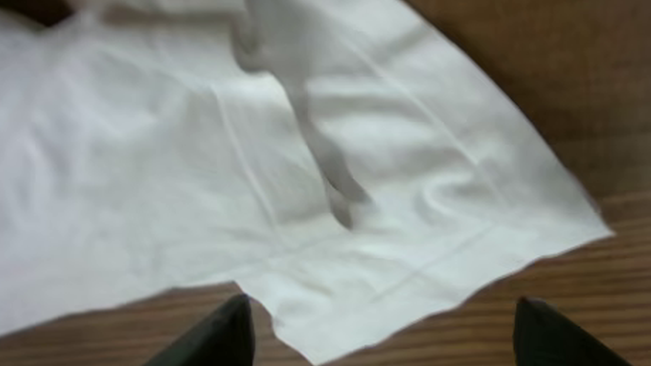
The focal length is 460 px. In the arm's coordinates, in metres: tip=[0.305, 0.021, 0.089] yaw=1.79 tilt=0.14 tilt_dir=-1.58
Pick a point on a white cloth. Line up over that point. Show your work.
White cloth: at (246, 131)
Going straight down, the gripper lands at: (428, 148)
Error right in the image ≈ -0.073 m
Error up in the image ≈ 0.004 m
Image right, in the arm's axes = (cos(yaw), sin(yaw)) = (cos(1.79), sin(1.79)) = (-0.217, 0.976)
Image up, in the arm's axes = (-sin(yaw), cos(yaw)) = (-0.976, -0.217)
Move = error right × image right + error up × image up = -0.073 × (-0.217, 0.976) + 0.004 × (-0.976, -0.217) = (0.012, -0.072) m
Target = tip + move = (0.305, 0.021) + (0.012, -0.072) = (0.317, -0.051) m
Length of the move = √(0.012² + (-0.072)²) = 0.073 m
Lined up before moving (within 0.02 m)? 0.073 ≥ 0.02, so no
